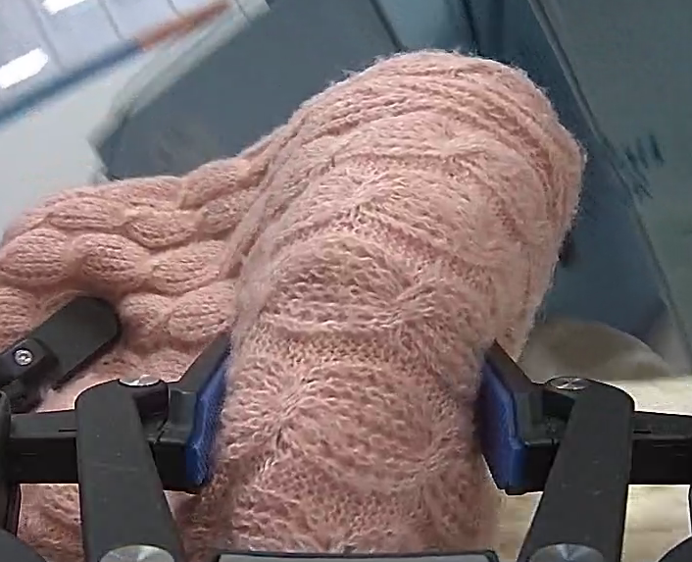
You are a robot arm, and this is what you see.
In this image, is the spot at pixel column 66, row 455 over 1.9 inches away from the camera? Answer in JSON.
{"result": true}
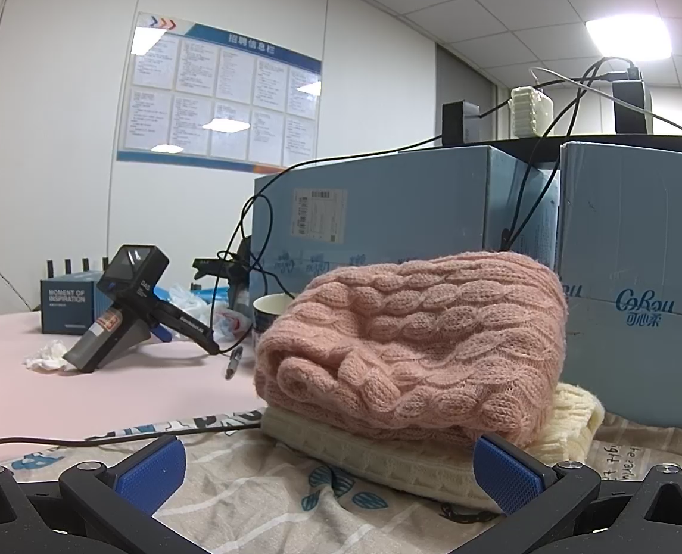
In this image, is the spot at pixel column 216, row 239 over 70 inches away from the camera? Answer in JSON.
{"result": true}
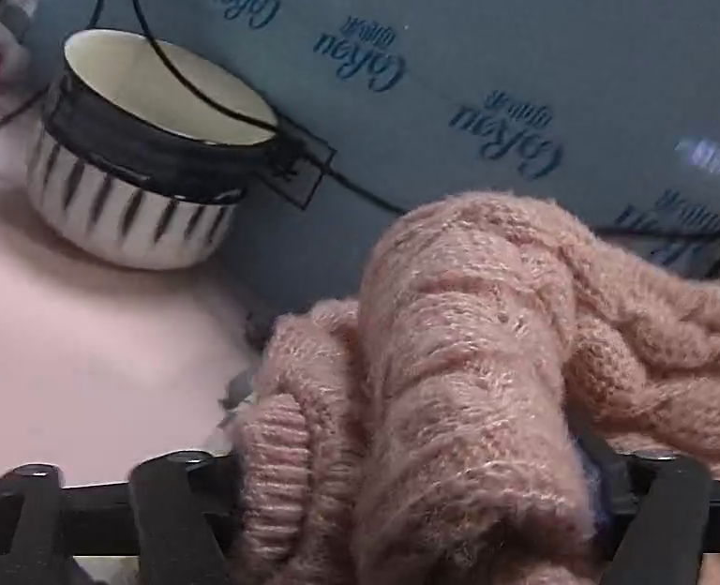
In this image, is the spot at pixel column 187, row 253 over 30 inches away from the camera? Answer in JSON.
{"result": false}
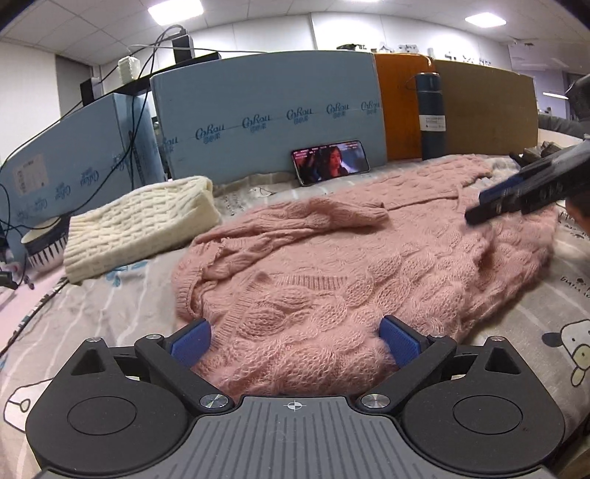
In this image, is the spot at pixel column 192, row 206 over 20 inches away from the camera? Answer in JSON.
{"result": false}
